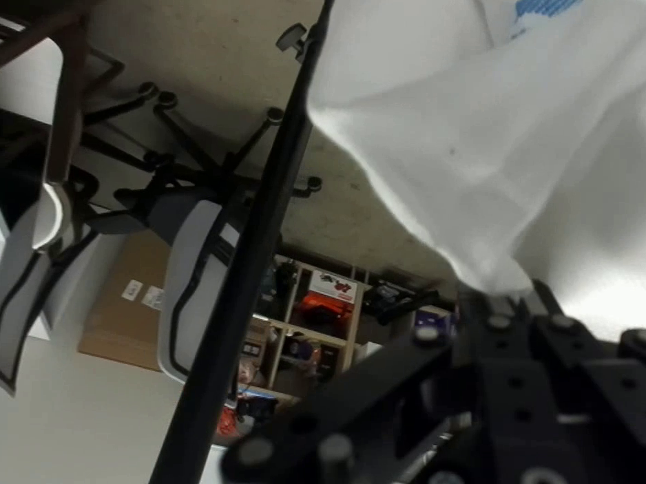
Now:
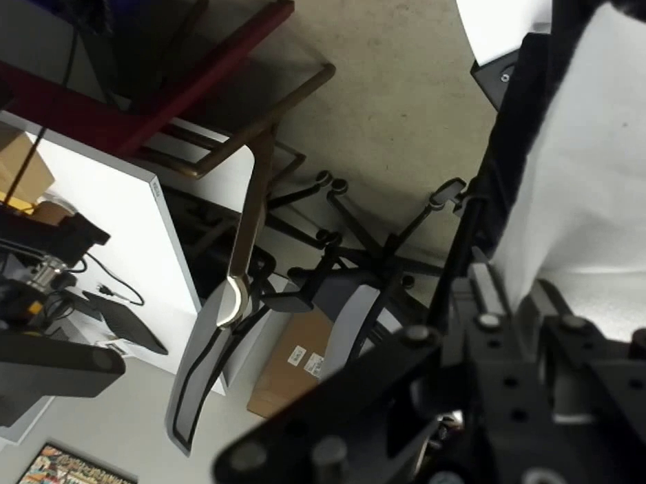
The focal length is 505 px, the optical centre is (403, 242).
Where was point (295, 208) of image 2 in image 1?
[116, 127]
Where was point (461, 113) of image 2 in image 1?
[297, 21]
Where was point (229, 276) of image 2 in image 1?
[46, 183]
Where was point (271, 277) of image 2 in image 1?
[92, 204]
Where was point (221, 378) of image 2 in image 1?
[42, 318]
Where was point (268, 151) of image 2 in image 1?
[79, 46]
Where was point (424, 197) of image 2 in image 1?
[262, 111]
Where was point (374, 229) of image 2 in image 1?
[210, 147]
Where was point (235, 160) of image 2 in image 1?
[38, 60]
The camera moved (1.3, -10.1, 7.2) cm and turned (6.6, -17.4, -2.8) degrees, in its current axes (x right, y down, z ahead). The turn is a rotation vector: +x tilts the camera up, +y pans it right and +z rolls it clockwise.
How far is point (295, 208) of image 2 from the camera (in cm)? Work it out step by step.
Match in image 1: (116, 127)
Lens distortion: small
Corrected for the turn = (116, 127) rotated by (-6.6, 17.4, 2.8) degrees = (301, 188)
Shift in y = 188 - 208 = -20 px
Pixels from centre = 188 - 242 = -54 px
Depth = (focal length * move down - pixels from centre * move ahead) / shift = (505 * (-10.1) - (-54) * 7.2) / (-20) = (-5100.5 - (-388.8)) / (-20) = -4711.7 / (-20) = 235.6 cm
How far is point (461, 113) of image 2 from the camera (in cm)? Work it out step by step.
Match in image 1: (297, 21)
Lens distortion: small
Corrected for the turn = (297, 21) rotated by (-6.6, 17.4, 2.8) degrees = (462, 89)
Shift in y = 89 - 113 = -24 px
Pixels from centre = 89 - 242 = -153 px
Depth = (focal length * move down - pixels from centre * move ahead) / shift = (505 * (-10.1) - (-153) * 7.2) / (-24) = (-5100.5 - (-1101.6)) / (-24) = -3998.9 / (-24) = 166.6 cm
